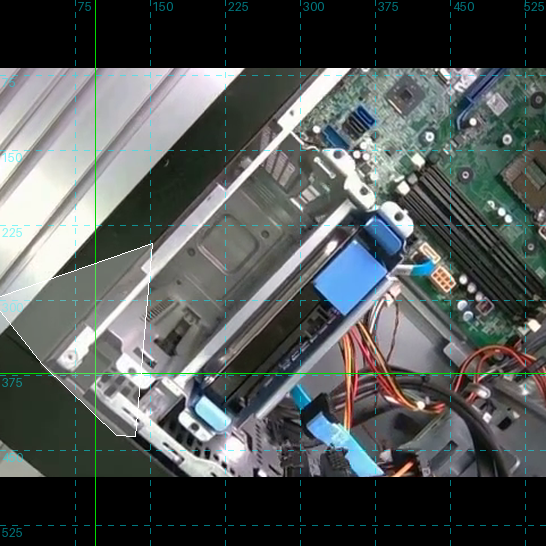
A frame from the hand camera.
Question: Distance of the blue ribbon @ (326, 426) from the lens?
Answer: 6.9 in

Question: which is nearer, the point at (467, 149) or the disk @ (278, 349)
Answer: the disk @ (278, 349)

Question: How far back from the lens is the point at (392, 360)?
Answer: 14.0 in

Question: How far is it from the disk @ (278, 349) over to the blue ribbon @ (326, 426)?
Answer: 1.5 in

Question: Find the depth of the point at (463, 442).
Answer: 12.0 in

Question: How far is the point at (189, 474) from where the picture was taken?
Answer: 7.2 in

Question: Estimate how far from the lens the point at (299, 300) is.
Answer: 7.7 in

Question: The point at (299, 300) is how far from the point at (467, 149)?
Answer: 8.6 in

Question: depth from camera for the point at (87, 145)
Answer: 13.2 in

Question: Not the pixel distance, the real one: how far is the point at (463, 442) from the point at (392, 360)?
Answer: 3.1 in

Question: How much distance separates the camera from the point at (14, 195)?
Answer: 13.2 in

